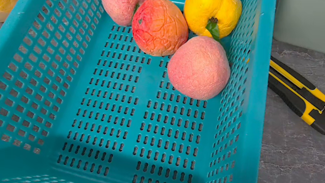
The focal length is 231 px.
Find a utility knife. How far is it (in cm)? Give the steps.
Pixel: (304, 99)
Edges: (289, 108), (311, 83)
Size in pixels = √((311 - 289)² + (108 - 83)²) = 33 px
True size ≈ 4.1 cm
Depth = focal length · true size / size in pixels = 231 · 4.1 / 33 = 28.7 cm
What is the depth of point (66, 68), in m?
0.304
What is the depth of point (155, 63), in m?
0.334
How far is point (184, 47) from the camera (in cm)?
26.4
